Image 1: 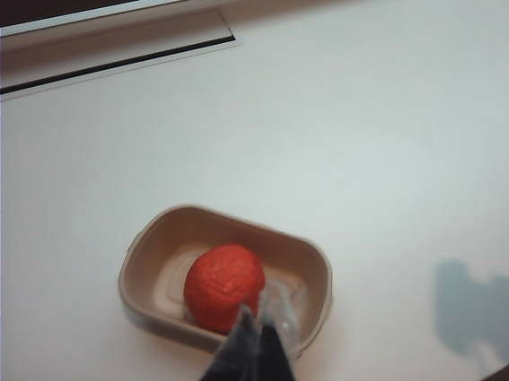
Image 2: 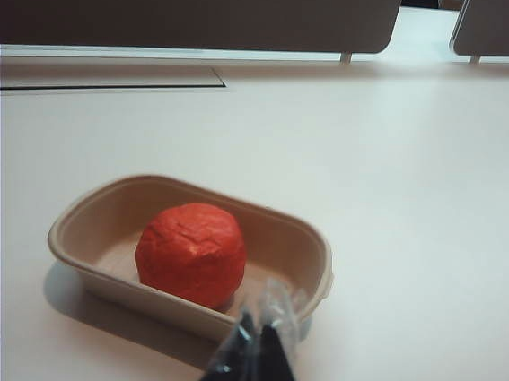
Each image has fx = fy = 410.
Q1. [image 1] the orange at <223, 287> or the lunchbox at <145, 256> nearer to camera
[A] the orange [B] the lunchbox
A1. A

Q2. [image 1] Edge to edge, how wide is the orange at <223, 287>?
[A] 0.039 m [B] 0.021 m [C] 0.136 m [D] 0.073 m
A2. D

